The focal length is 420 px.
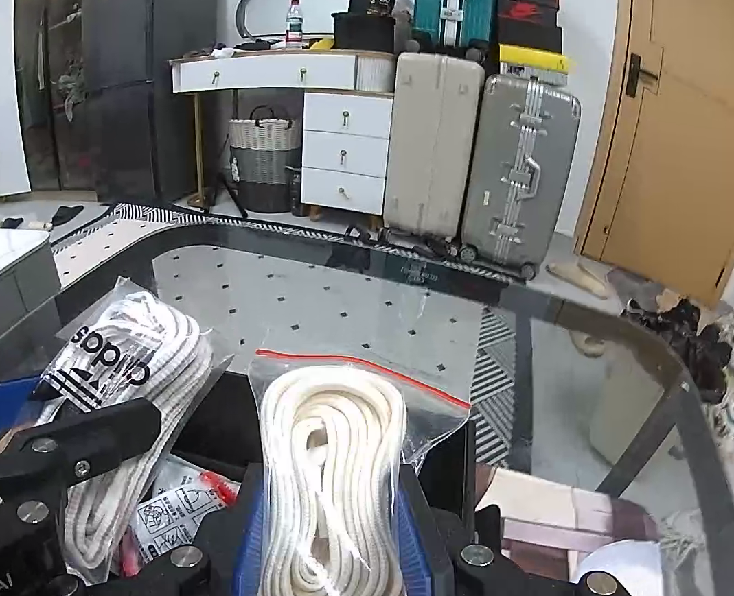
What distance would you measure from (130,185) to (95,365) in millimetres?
2124

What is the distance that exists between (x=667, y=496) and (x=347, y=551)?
0.28m

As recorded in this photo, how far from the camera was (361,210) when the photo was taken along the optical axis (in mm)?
1650

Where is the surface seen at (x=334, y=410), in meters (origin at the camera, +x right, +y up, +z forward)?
(-0.009, -0.033, 0.121)

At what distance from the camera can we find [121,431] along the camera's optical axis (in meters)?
0.10

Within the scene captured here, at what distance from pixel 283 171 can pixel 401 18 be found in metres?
0.81

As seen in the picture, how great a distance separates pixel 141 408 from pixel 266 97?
2.14m

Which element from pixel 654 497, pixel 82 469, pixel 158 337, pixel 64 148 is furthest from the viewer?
pixel 64 148

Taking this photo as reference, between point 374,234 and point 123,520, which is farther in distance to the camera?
point 374,234

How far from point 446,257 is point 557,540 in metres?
1.41

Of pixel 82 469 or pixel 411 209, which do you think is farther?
pixel 411 209

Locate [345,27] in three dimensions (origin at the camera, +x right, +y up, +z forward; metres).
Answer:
(-0.052, 1.027, 1.344)

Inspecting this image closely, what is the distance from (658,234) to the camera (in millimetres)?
1687

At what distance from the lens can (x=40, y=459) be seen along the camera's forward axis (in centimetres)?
6.9

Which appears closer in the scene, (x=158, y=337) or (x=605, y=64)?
(x=158, y=337)

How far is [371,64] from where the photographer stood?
4.511ft

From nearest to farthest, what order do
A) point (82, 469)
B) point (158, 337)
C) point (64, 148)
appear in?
point (82, 469) < point (158, 337) < point (64, 148)

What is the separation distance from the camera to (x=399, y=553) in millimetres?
90

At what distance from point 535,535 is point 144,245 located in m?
0.53

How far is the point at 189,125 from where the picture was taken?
1.81 metres

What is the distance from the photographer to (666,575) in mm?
167

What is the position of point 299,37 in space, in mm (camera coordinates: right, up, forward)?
(-228, 1026, 1396)

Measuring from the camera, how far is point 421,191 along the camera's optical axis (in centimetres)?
152.9
